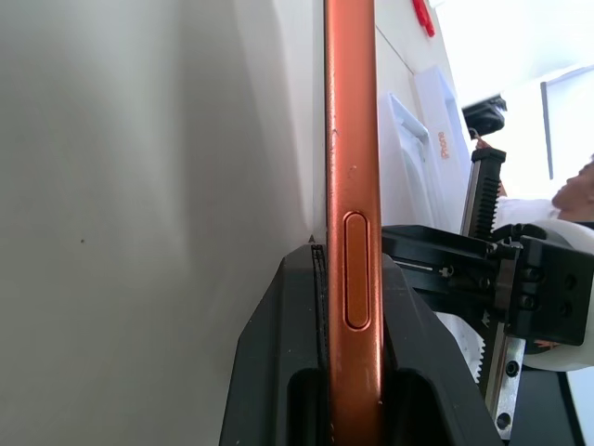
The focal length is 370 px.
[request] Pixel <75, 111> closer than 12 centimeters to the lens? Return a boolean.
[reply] True
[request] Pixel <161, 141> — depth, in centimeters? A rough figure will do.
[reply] 10 centimeters.
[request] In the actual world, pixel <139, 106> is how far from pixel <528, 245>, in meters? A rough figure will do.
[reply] 0.14 meters.
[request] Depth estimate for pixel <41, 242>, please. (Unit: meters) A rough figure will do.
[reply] 0.07 meters.
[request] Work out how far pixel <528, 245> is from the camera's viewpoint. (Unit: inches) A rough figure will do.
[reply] 5 inches.
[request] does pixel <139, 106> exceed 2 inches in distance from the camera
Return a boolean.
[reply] True
